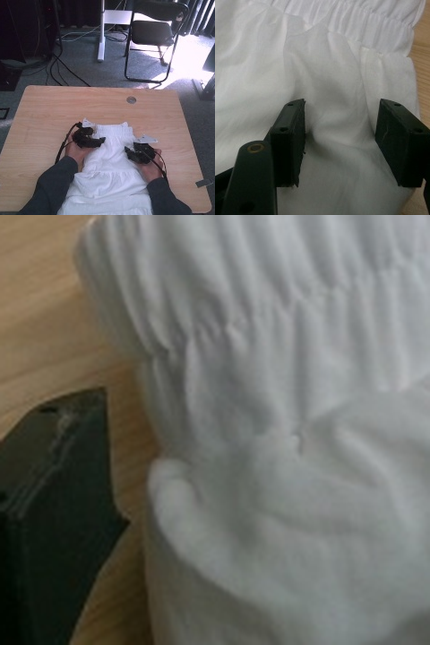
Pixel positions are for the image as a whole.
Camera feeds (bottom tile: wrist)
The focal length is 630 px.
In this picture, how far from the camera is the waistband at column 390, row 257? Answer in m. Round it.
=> Approx. 0.10 metres.
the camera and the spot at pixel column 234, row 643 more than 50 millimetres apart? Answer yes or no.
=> Yes.
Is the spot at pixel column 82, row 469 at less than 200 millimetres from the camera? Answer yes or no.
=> Yes.
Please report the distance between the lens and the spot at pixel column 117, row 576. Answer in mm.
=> Approx. 108 millimetres.
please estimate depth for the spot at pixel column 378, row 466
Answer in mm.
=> Approx. 90 millimetres.
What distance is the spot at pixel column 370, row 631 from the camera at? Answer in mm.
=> Approx. 84 millimetres.
